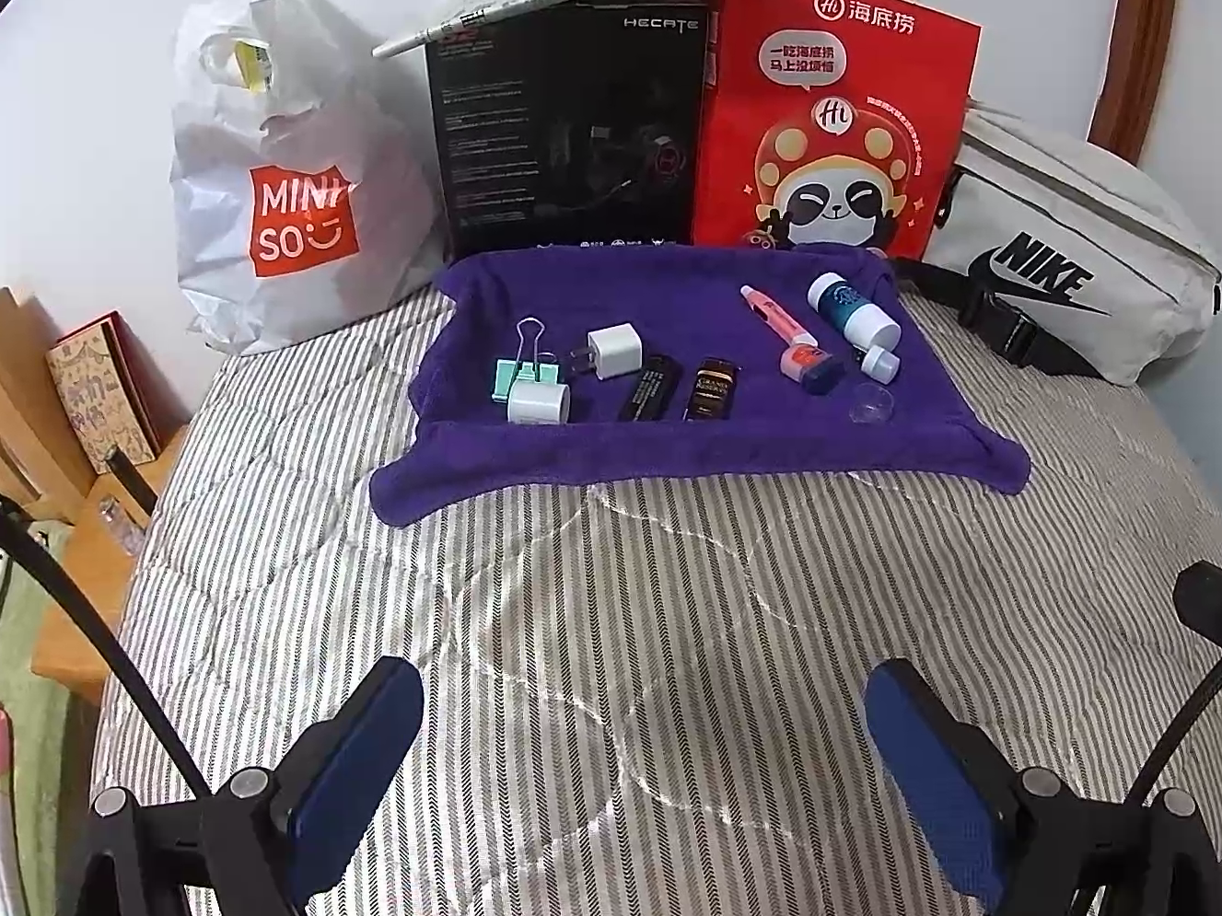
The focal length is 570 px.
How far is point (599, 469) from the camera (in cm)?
31.0
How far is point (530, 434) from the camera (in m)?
0.29
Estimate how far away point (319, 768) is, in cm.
6.9
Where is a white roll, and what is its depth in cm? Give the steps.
Position in the image: (533, 403)
Endpoints: (507, 401), (569, 401)
Size in the image = 569 − 507 = 62 px
Real size ≈ 3.6 cm
Depth = focal length × real size / size in the image = 570 × 3.6 / 62 = 33.1 cm
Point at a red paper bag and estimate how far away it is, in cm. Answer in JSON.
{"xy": [835, 100], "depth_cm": 35.1}
